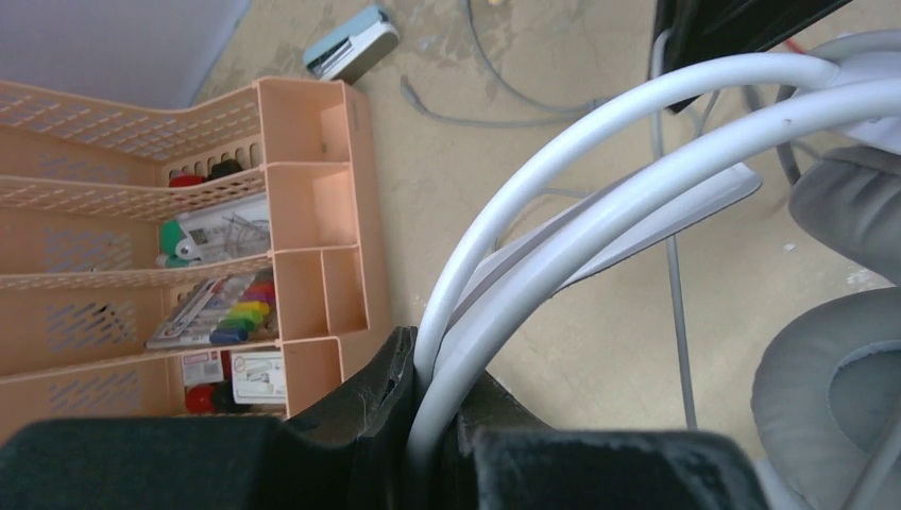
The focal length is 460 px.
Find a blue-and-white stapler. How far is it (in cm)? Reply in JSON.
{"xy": [339, 58], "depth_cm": 46.9}
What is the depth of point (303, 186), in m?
0.455
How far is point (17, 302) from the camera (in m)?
0.435
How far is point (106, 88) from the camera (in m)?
0.529
